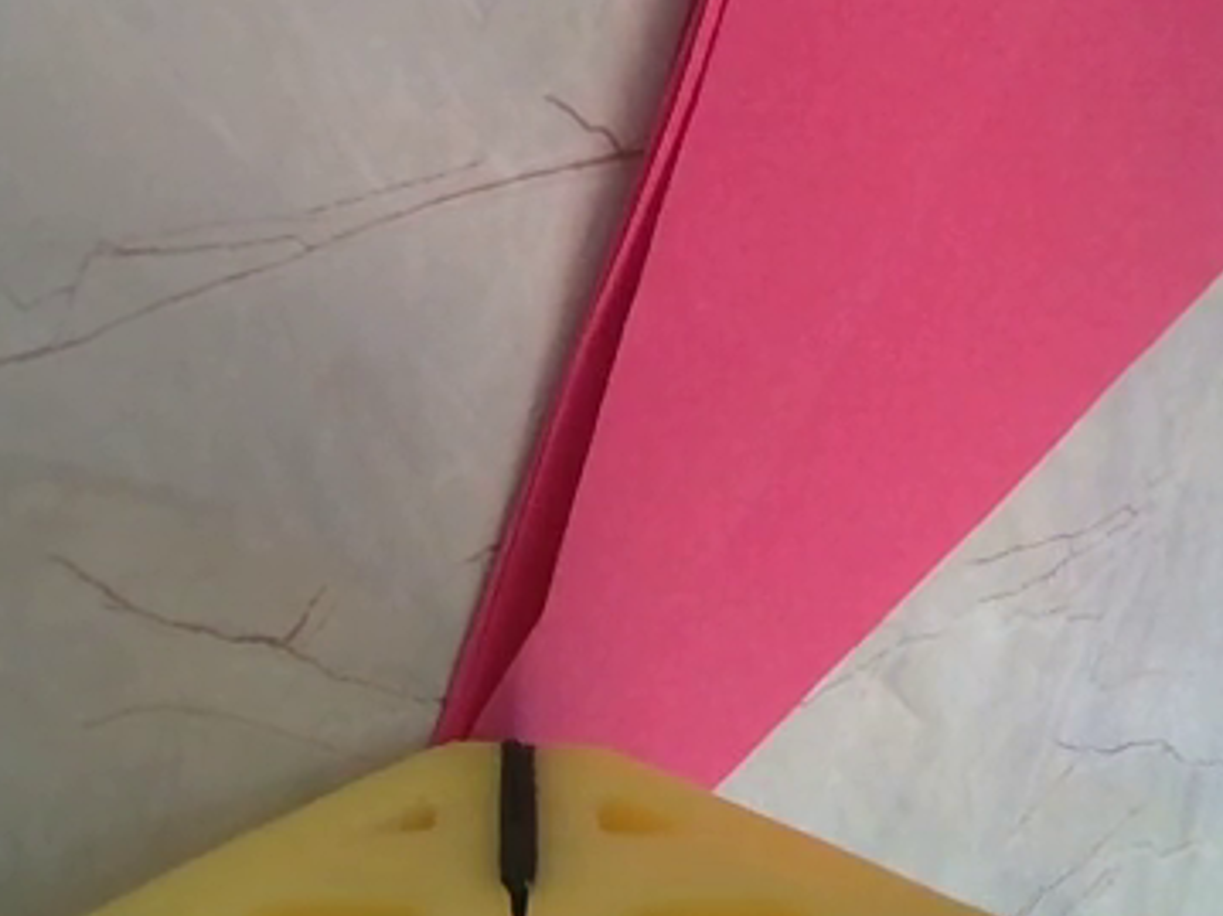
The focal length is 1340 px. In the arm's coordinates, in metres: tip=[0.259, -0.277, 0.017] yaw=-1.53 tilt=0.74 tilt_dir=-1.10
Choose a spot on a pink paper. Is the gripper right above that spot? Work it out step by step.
Pink paper: pixel (993, 90)
Spot straight below the gripper: (489, 803)
Gap right in the image ≈ 0.056 m
Gap up in the image ≈ 0.050 m
Image right, in the arm's axes = (cos(yaw), sin(yaw)) = (cos(-1.53), sin(-1.53)) = (0.041, -0.999)
Image up, in the arm's axes = (-sin(yaw), cos(yaw)) = (0.999, 0.041)
Move = gap right × image right + gap up × image up = 0.056 × (0.041, -0.999) + 0.050 × (0.999, 0.041) = (0.052, -0.054) m
New position = tip + move = (0.259, -0.277) + (0.052, -0.054) = (0.311, -0.331) m
Distance to move = √(0.052² + (-0.054)²) = 0.075 m
Lined up (within 0.02 m)? 0.075 ≥ 0.02, so no
